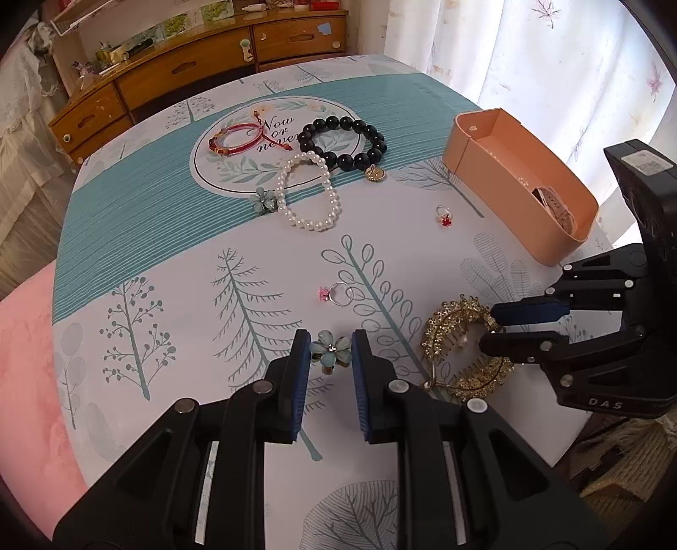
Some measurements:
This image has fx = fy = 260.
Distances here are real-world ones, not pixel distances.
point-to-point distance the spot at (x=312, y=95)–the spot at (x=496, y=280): 331 mm
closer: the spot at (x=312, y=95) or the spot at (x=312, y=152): the spot at (x=312, y=152)
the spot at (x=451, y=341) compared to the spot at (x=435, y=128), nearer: the spot at (x=451, y=341)
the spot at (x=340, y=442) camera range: 131 mm
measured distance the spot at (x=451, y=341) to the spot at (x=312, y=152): 195 mm
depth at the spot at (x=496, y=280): 179 mm
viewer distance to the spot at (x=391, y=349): 158 mm
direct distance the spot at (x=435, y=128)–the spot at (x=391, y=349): 272 mm
